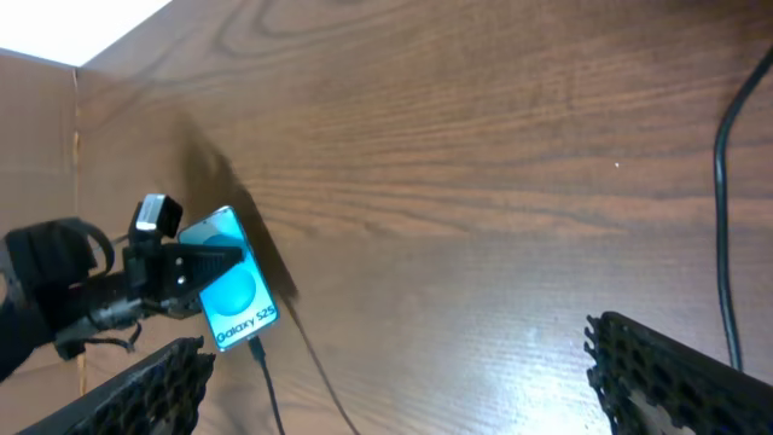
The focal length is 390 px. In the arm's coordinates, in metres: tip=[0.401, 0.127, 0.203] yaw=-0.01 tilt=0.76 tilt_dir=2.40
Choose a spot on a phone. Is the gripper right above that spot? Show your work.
Phone: pixel (237, 301)
Spot straight below the gripper: (563, 280)
Gap right in the picture ≈ -0.308 m
Gap up in the picture ≈ -0.040 m
Picture right, in the arm's axes = (cos(yaw), sin(yaw)) = (cos(-0.01), sin(-0.01)) = (1.000, -0.010)
Picture up, in the arm's axes = (-sin(yaw), cos(yaw)) = (0.010, 1.000)
Move = gap right × picture right + gap up × picture up = -0.308 × (1.000, -0.010) + (-0.040) × (0.010, 1.000) = (-0.308, -0.037) m
Goal = tip + move = (0.401, 0.127) + (-0.308, -0.037) = (0.093, 0.090) m
Distance to move = √((-0.308)² + (-0.037)²) = 0.310 m
Lined up (within 0.02 m)? 0.310 ≥ 0.02, so no
